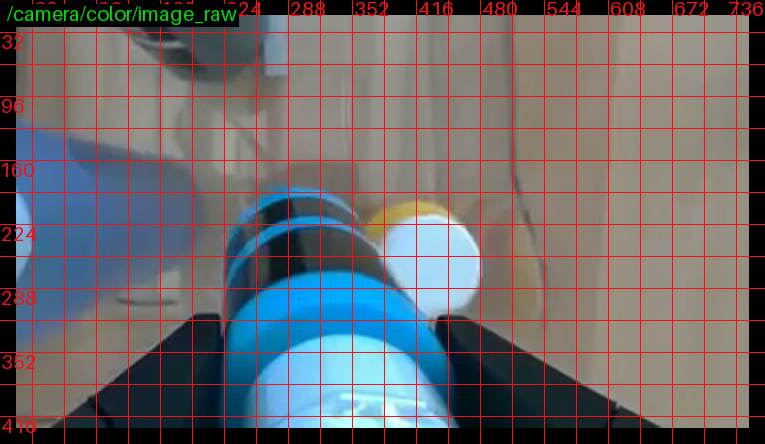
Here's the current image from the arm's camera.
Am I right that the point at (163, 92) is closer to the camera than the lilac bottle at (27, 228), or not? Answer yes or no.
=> no
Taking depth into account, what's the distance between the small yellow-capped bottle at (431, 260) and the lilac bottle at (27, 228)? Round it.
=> 10 centimeters or so.
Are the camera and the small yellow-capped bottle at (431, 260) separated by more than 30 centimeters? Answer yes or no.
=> no
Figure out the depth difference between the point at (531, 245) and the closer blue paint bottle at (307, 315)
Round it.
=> The gap is 20 centimeters.
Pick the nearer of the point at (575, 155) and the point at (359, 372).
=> The point at (359, 372) sits closer.
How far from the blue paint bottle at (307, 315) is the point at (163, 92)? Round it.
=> It comes to 21 centimeters.
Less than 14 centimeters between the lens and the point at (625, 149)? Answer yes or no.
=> no
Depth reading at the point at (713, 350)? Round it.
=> I'd say 30 centimeters.
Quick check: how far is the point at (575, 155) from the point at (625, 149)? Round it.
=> Around 2 centimeters, point to point.
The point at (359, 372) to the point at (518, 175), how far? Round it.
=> They're about 22 centimeters apart.
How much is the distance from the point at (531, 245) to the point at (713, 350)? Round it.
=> Around 8 centimeters.
